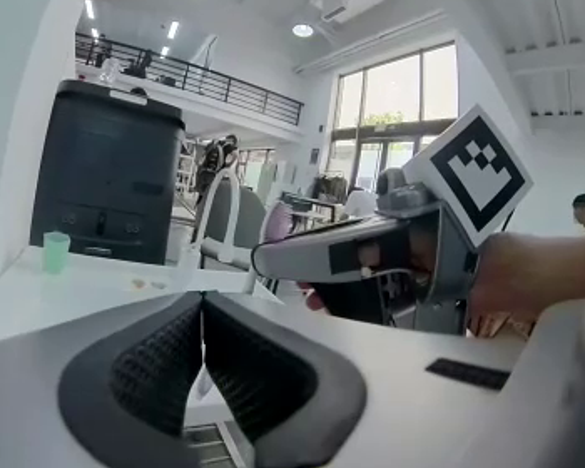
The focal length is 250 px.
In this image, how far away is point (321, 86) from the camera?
21.338 feet

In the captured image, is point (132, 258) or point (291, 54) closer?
point (132, 258)

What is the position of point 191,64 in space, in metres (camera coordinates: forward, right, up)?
(4.989, -2.301, 4.219)

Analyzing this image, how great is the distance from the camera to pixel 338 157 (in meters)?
6.608

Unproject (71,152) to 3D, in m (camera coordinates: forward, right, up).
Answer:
(0.568, -0.696, 0.232)

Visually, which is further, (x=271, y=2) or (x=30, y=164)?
(x=271, y=2)

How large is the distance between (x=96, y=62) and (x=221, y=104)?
131.18 inches

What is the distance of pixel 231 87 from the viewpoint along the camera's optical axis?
5667mm

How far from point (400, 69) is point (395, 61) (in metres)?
0.273

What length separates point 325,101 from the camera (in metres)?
6.498

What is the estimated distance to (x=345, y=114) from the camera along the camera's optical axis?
641.9 cm

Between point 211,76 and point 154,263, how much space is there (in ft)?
20.203

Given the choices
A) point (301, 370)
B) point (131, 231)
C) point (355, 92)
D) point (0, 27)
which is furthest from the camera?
point (355, 92)

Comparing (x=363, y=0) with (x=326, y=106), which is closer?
(x=363, y=0)

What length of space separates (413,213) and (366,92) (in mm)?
6870

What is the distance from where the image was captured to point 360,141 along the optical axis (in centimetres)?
606.7

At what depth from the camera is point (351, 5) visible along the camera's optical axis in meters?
4.372

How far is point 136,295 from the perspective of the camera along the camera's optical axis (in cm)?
55.0

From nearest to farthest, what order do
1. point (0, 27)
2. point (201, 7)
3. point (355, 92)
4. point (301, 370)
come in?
1. point (301, 370)
2. point (0, 27)
3. point (201, 7)
4. point (355, 92)

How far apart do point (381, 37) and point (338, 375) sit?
6.450m

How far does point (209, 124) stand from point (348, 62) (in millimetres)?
4044

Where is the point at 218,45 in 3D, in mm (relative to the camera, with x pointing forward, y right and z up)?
(4953, -1562, 4636)

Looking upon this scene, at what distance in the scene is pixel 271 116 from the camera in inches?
258.16
